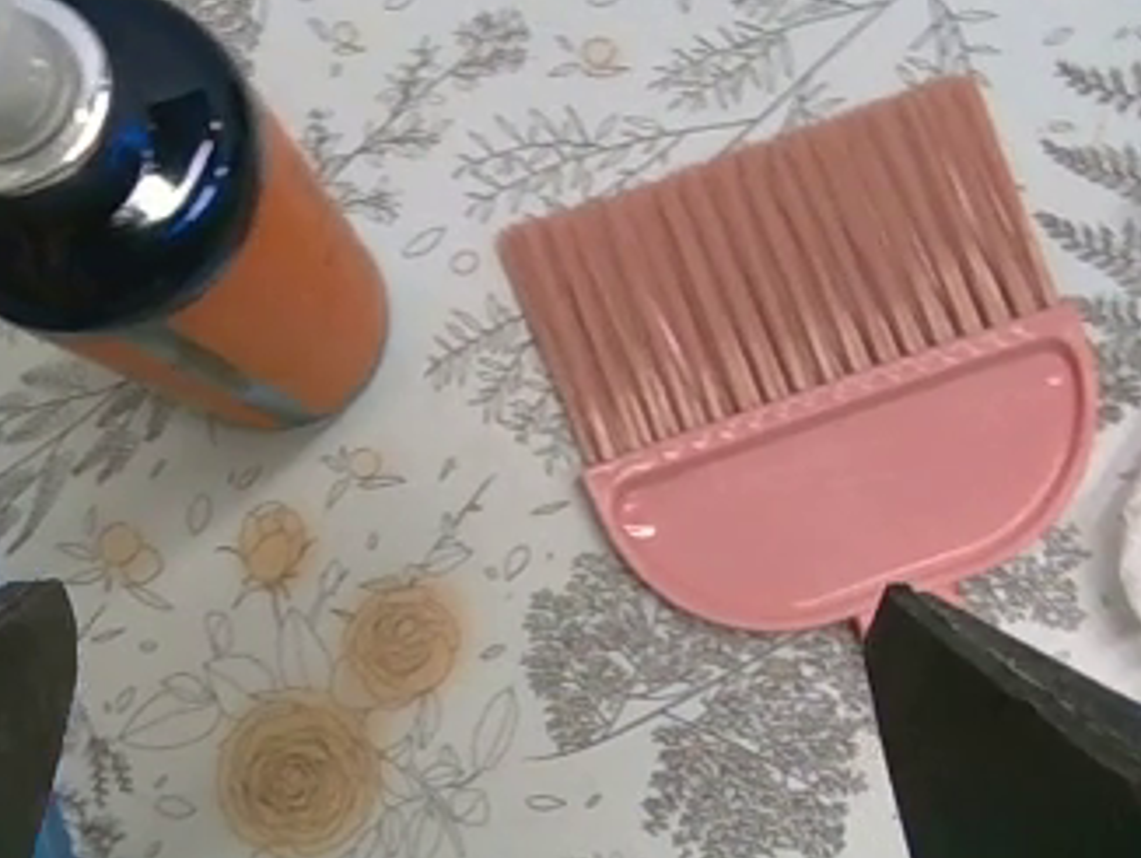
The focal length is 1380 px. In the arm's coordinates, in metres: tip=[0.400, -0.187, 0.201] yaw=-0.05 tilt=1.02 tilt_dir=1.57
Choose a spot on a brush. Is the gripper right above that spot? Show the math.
Brush: at (817, 355)
Where the gripper would land: (532, 638)
Offset right in the image ≈ 0.068 m
Offset up in the image ≈ 0.066 m
Image right, in the arm's axes = (cos(yaw), sin(yaw)) = (cos(-0.05), sin(-0.05)) = (0.999, -0.050)
Image up, in the arm's axes = (-sin(yaw), cos(yaw)) = (0.050, 0.999)
Move = offset right · image right + offset up · image up = 0.068 · (0.999, -0.050) + 0.066 · (0.050, 0.999) = (0.071, 0.063) m
New position = tip + move = (0.400, -0.187) + (0.071, 0.063) = (0.471, -0.124) m
Distance to move = √(0.071² + 0.063²) = 0.095 m
Lined up (within 0.02 m)? 0.095 ≥ 0.02, so no
